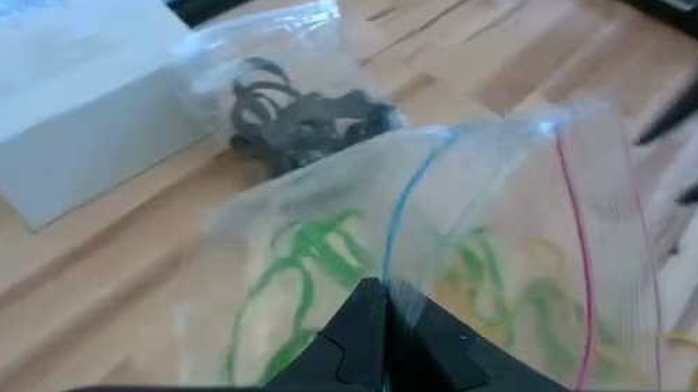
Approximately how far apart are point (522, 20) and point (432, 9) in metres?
0.10

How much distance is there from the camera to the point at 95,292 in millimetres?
281

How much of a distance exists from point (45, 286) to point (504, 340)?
11.76 inches

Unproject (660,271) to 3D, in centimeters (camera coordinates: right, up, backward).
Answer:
(23.1, -5.6, -34.3)

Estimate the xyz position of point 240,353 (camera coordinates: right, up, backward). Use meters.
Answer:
(-0.067, -0.096, -0.271)

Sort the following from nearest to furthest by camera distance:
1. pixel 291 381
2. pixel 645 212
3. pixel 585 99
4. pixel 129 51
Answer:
1. pixel 291 381
2. pixel 129 51
3. pixel 645 212
4. pixel 585 99

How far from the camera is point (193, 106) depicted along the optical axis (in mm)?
306

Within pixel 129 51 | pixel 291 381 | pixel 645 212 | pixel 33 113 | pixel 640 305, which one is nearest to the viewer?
pixel 291 381

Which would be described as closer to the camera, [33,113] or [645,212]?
[33,113]

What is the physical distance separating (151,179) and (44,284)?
101 millimetres

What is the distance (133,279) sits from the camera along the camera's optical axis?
0.948ft

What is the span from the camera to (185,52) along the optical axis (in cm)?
30.1

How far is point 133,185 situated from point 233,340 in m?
0.14

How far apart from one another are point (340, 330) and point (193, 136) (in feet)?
1.02

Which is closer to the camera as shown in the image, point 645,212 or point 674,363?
point 674,363

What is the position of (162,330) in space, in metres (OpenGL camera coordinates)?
(-0.116, -0.083, -0.273)

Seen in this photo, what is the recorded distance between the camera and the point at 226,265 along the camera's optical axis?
0.997 feet

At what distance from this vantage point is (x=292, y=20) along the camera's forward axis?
362 millimetres

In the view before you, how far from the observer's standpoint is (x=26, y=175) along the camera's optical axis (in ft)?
0.88

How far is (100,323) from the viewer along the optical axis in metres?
0.27

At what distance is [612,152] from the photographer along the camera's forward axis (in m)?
0.41

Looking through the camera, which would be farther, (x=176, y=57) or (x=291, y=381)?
(x=176, y=57)

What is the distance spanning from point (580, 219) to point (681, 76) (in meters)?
0.23
